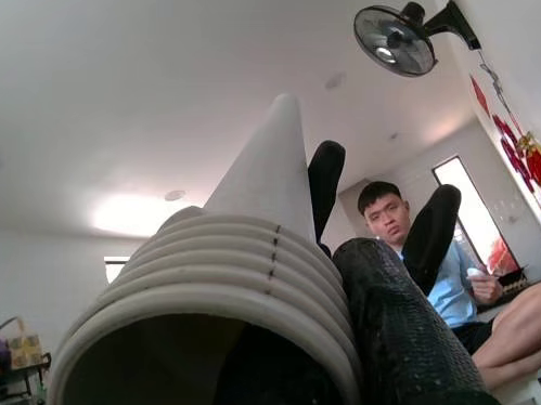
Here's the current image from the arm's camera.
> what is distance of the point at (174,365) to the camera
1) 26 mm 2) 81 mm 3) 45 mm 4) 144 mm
2
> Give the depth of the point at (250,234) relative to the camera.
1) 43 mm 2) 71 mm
2
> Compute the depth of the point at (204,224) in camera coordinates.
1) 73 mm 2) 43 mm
1
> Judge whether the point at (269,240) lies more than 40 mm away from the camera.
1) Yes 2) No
1
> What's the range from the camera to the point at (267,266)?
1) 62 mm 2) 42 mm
1
